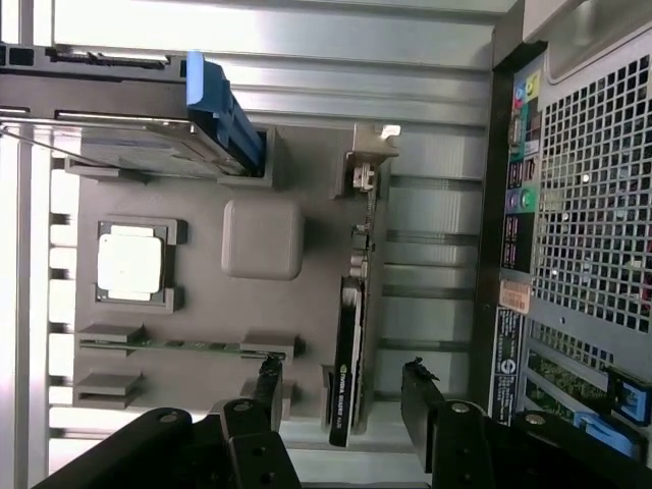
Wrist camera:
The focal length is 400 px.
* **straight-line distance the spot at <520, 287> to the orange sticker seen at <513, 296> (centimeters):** 1.0
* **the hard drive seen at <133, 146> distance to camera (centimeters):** 17.1
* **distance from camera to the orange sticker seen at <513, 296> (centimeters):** 25.8
